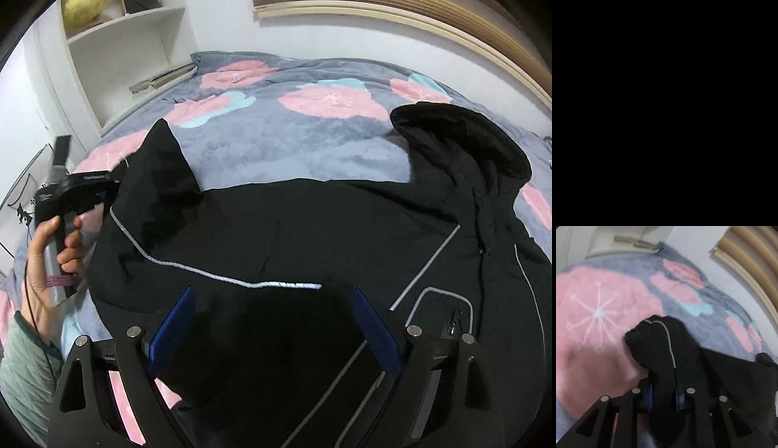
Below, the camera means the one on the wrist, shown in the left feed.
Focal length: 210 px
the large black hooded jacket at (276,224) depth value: 21.1 centimetres.
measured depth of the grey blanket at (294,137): 31.6 centimetres.
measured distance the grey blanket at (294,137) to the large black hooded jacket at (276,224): 17.8 centimetres.
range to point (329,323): 14.8 centimetres.
